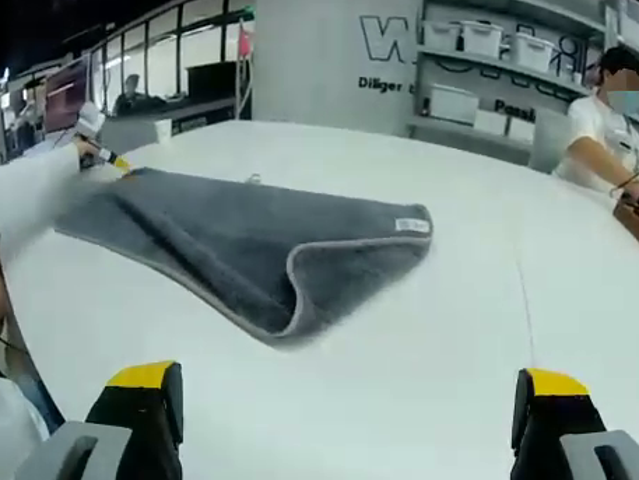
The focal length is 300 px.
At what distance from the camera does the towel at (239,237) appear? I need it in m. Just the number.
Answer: 0.403
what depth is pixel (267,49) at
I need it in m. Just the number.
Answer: 2.607
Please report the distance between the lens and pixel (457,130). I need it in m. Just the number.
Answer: 1.972
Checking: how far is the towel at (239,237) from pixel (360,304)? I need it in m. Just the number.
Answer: 0.195
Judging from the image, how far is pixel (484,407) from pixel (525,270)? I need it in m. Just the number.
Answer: 0.249
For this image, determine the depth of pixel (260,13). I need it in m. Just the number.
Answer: 2.395
